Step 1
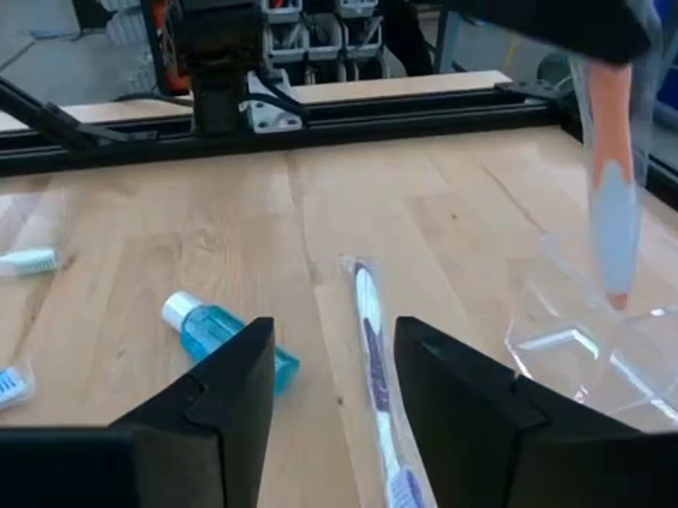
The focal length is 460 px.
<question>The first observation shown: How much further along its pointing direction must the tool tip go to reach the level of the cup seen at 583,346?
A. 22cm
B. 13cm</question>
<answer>B</answer>
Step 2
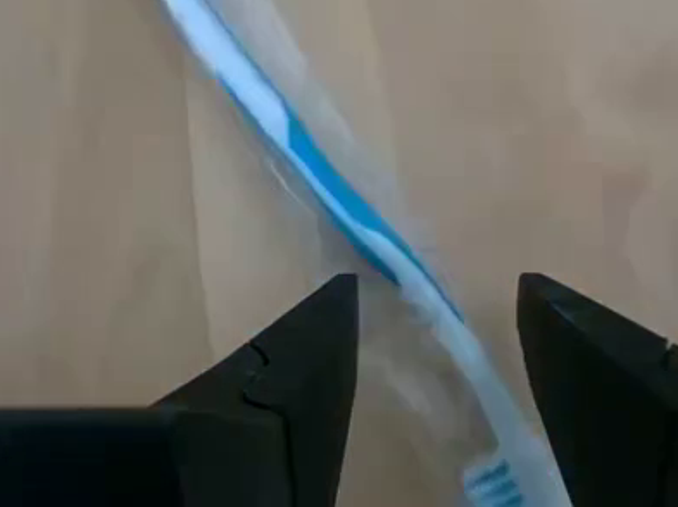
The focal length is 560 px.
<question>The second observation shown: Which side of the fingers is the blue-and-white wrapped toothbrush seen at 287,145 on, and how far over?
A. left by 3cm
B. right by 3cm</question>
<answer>A</answer>
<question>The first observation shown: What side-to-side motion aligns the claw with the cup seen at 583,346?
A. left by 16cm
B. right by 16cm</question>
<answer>B</answer>
